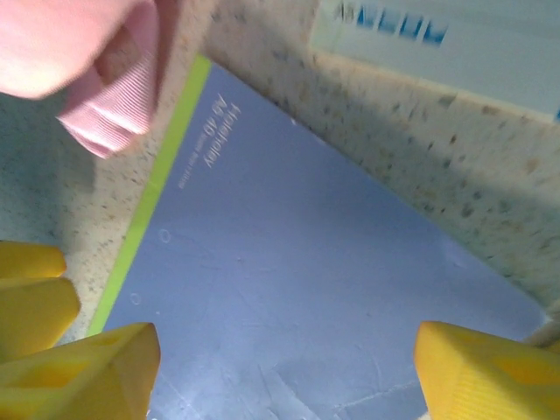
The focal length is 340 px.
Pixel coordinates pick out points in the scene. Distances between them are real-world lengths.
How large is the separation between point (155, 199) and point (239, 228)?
0.168ft

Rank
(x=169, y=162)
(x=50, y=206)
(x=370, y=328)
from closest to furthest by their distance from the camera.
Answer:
(x=370, y=328) < (x=169, y=162) < (x=50, y=206)

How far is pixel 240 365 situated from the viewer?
0.160 meters

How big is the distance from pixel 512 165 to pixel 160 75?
0.142 metres

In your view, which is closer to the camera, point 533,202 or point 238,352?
point 533,202

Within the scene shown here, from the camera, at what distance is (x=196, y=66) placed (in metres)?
0.142

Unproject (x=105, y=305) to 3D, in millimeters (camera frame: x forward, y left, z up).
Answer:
(205, 106, -56)

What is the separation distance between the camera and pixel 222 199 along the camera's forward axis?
14.8 cm

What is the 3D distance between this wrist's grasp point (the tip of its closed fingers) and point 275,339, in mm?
58

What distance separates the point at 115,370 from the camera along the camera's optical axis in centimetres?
7.2

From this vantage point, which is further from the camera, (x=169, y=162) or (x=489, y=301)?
(x=169, y=162)

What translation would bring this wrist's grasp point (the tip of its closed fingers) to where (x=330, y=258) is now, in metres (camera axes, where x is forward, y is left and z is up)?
(0.036, -0.017, 0.018)

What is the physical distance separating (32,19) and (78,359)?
4.31 inches

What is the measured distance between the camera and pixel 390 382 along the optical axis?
0.414ft

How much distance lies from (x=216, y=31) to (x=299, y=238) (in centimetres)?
8.9

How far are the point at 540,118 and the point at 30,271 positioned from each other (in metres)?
0.236

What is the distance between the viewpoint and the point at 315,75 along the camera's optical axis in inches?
4.71

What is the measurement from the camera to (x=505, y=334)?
104 mm

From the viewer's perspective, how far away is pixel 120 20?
4.78 inches

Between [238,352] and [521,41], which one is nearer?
[521,41]

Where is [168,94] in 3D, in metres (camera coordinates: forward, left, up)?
(0.154, 0.051, 0.053)

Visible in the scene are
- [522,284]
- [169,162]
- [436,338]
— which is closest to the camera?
[436,338]

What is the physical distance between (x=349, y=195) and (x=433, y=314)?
1.93 inches

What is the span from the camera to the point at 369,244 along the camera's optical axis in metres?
0.121

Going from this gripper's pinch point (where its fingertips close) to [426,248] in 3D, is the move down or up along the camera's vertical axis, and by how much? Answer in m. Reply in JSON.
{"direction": "up", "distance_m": 0.023}

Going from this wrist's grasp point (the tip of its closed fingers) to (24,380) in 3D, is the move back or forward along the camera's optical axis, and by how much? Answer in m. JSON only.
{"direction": "back", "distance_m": 0.027}

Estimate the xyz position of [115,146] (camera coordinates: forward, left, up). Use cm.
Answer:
(16.6, 8.1, 3.3)
